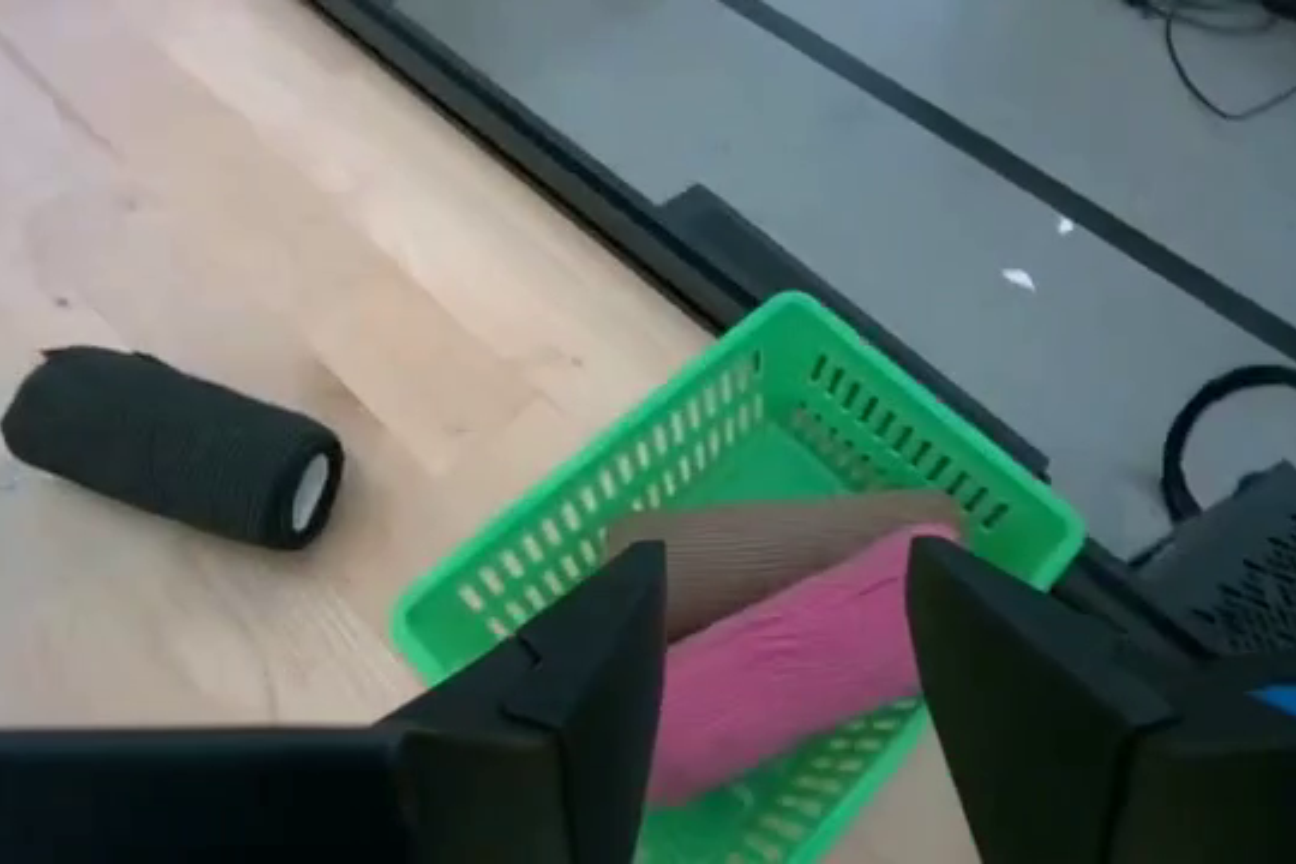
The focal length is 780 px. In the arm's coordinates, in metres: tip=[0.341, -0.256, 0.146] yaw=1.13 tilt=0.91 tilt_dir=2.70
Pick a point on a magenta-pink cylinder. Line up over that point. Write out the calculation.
Magenta-pink cylinder: at (783, 668)
Spot straight below the gripper: (752, 710)
Offset right in the picture ≈ 0.008 m
Offset up in the picture ≈ 0.009 m
Picture right, in the arm's axes = (cos(yaw), sin(yaw)) = (cos(1.13), sin(1.13)) = (0.427, 0.904)
Picture up, in the arm's axes = (-sin(yaw), cos(yaw)) = (-0.904, 0.427)
Move = offset right · picture right + offset up · picture up = 0.008 · (0.427, 0.904) + 0.009 · (-0.904, 0.427) = (-0.005, 0.011) m
New position = tip + move = (0.341, -0.256) + (-0.005, 0.011) = (0.336, -0.245) m
Length of the move = √((-0.005)² + 0.011²) = 0.012 m
Already lined up (within 0.02 m)? 0.012 < 0.02, so yes
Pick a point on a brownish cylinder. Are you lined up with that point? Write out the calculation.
Brownish cylinder: at (742, 550)
Spot straight below the gripper: (752, 710)
Offset right in the picture ≈ -0.002 m
Offset up in the picture ≈ 0.046 m
Picture right, in the arm's axes = (cos(yaw), sin(yaw)) = (cos(1.13), sin(1.13)) = (0.427, 0.904)
Picture up, in the arm's axes = (-sin(yaw), cos(yaw)) = (-0.904, 0.427)
Move = offset right · picture right + offset up · picture up = -0.002 · (0.427, 0.904) + 0.046 · (-0.904, 0.427) = (-0.042, 0.018) m
New position = tip + move = (0.341, -0.256) + (-0.042, 0.018) = (0.299, -0.238) m
Length of the move = √((-0.042)² + 0.018²) = 0.046 m
Lined up (within 0.02 m)? 0.046 ≥ 0.02, so no
